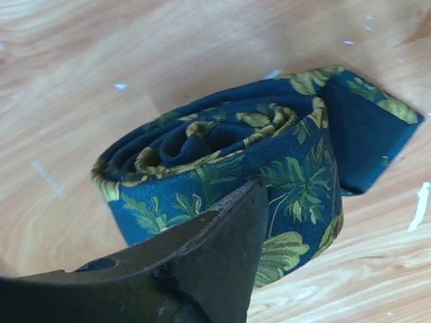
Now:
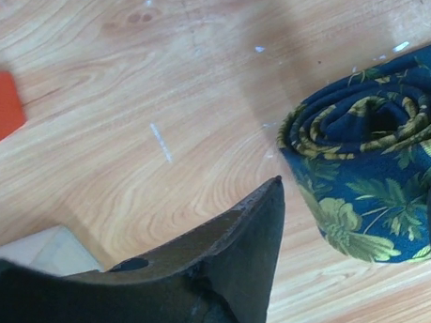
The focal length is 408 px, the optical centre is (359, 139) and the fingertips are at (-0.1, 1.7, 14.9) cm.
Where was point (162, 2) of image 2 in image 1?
[12, 45]
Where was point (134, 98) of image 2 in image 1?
[11, 138]
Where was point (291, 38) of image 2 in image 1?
[151, 73]
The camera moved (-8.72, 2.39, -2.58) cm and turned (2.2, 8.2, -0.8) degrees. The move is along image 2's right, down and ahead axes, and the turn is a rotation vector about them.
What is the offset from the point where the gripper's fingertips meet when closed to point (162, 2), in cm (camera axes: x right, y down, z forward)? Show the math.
Same point in image 1: (12, 45)
Lens distortion: small
Without the rotation = (12, 45) rotated by (-2.2, -8.2, 0.8) degrees = (-98, 43)
Shift in x = -98 − 162 = -260 px
Pixels from centre = -98 − 359 = -457 px
Depth = (focal length × move right − pixels from centre × move ahead) ÷ shift = (408 × (-8.72) − (-457) × (-2.58)) ÷ (-260) = (-3557.76 − 1179.06) ÷ (-260) = -4736.82 ÷ (-260) = 18.2 cm
Right of the camera = (x − centre x) × depth ÷ focal length = (162 − 359) × 18.2 ÷ 408 = -8.8 cm
Down from the camera = (y − centre y) × depth ÷ focal length = (2 − 139) × 18.2 ÷ 408 = -6.1 cm
Offset = (right, down, depth) − fingertips = (-8.8, -6.1, 18.2) − (-0.1, 1.7, 14.9) = (-8.7, -7.8, 3.3) cm
Is that point where the fingertips would close? no
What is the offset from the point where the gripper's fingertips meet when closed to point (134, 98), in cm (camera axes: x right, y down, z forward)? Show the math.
Same point in image 1: (11, 138)
Lens distortion: small
Without the rotation = (11, 138) rotated by (-2.2, -8.2, 0.8) degrees = (-105, 149)
Shift in x = -105 − 134 = -239 px
Pixels from centre = -105 − 359 = -464 px
Depth = (focal length × move right − pixels from centre × move ahead) ÷ shift = (408 × (-8.72) − (-464) × (-2.58)) ÷ (-239) = (-3557.76 − 1197.12) ÷ (-239) = -4754.88 ÷ (-239) = 19.9 cm
Right of the camera ≈ -11.1 cm
Down from the camera ≈ -2.1 cm
Offset = (right, down, depth) − fingertips = (-11.1, -2.1, 19.9) − (-0.1, 1.7, 14.9) = (-11.0, -3.8, 5.0) cm
Is that point where the fingertips would close? no
